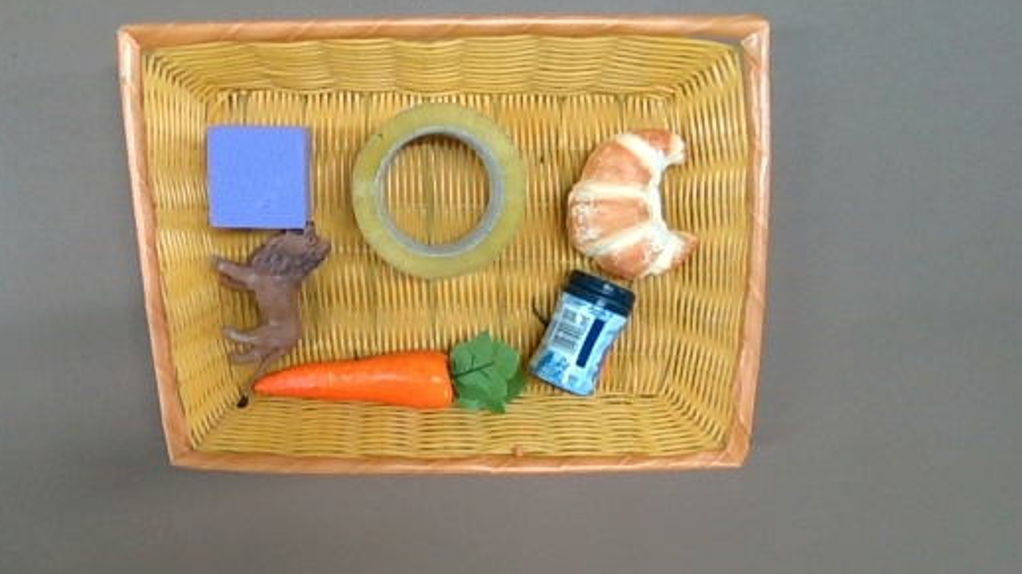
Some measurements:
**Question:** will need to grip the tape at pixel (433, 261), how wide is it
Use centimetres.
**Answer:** 10.9 centimetres wide.

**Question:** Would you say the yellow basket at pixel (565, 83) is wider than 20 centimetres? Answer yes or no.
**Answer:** Yes.

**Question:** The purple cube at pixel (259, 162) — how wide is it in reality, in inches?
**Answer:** Approximately 2.4 inches.

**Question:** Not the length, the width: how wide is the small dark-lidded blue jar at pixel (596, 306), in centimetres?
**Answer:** It measures about 4.0 centimetres.

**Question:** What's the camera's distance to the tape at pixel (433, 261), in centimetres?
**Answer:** It's about 49.6 centimetres away.

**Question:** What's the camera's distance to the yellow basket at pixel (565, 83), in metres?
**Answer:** 0.498 metres.

